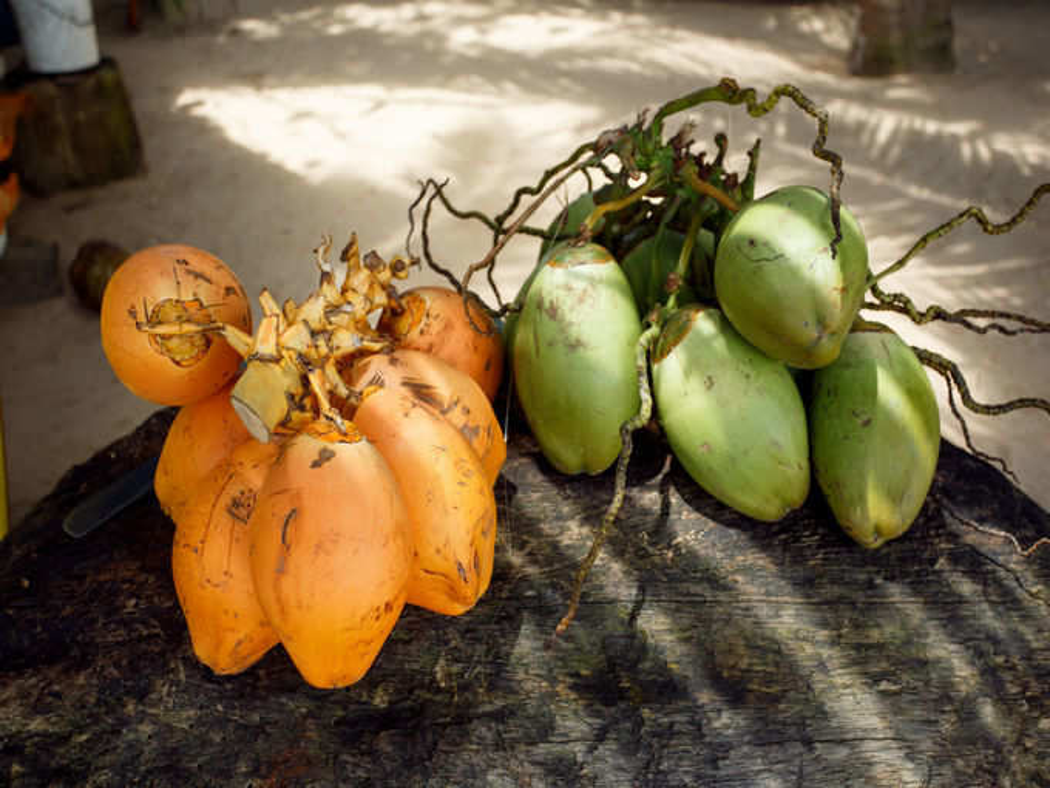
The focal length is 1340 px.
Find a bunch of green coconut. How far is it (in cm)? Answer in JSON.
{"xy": [724, 325], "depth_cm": 118.7}
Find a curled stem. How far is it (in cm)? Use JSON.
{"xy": [621, 476], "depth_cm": 111.7}
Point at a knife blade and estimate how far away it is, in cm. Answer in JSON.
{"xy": [110, 501], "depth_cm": 128.2}
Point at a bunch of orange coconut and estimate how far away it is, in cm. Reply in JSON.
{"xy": [314, 450], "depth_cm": 102.1}
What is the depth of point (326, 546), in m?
0.991
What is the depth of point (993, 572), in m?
1.210
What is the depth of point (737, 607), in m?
1.179
